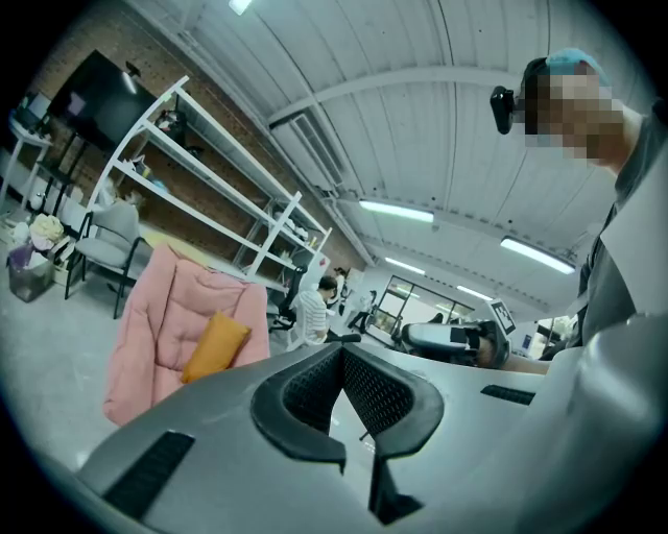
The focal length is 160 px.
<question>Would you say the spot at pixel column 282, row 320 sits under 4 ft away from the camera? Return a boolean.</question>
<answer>false</answer>
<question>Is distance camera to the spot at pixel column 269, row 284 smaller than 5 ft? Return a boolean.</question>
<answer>false</answer>
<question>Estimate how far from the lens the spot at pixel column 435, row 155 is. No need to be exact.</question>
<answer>approximately 5 ft</answer>
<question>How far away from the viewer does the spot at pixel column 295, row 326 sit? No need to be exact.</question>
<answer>approximately 5 ft</answer>
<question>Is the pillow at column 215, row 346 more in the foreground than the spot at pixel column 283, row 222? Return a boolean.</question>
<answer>true</answer>
